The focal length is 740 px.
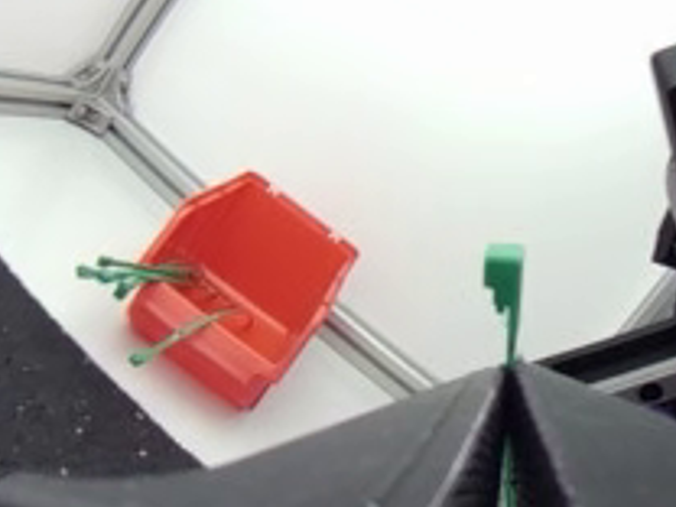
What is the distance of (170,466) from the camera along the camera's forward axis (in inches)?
19.03

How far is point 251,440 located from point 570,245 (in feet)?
1.373

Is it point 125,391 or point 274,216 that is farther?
point 274,216

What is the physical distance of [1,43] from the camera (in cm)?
75.4

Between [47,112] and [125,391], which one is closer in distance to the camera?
[125,391]

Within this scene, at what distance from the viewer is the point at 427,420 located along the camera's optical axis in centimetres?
7.7

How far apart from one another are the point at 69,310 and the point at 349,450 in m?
0.557

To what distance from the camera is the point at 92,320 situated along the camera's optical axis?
0.589 meters

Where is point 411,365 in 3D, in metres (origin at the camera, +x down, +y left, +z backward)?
(0.131, -0.082, -0.852)

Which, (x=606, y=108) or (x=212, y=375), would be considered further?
(x=606, y=108)

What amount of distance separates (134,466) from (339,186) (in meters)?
0.479

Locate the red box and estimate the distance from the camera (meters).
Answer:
(277, 303), 0.778 meters

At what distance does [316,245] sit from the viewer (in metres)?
0.752

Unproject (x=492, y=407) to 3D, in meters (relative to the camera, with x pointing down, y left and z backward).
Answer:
(0.019, -0.018, -0.088)

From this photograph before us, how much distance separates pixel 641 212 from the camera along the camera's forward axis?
76.3 centimetres

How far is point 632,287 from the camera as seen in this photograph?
0.776 m

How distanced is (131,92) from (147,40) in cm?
7.1

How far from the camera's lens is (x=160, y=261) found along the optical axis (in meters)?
0.594
